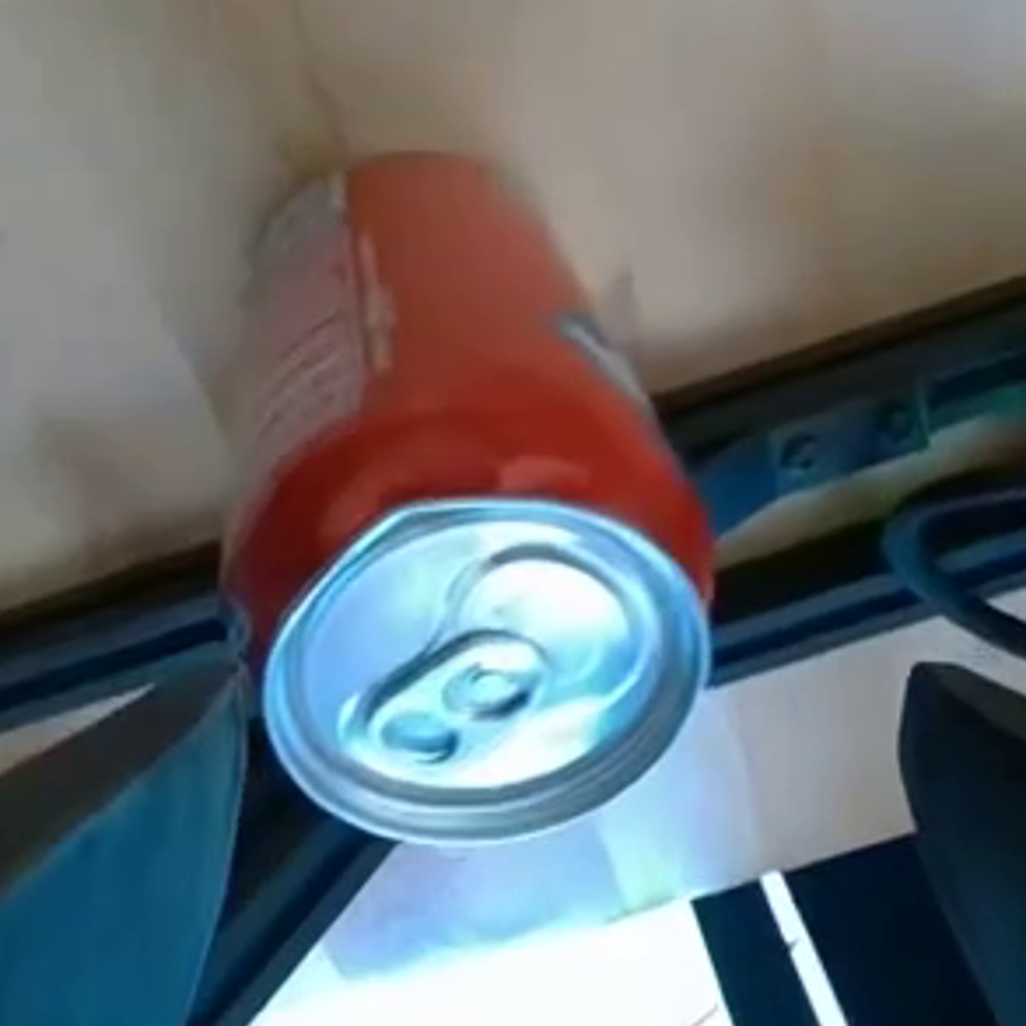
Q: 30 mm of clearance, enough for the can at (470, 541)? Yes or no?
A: No.
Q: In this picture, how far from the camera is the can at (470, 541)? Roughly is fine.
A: 15 cm.
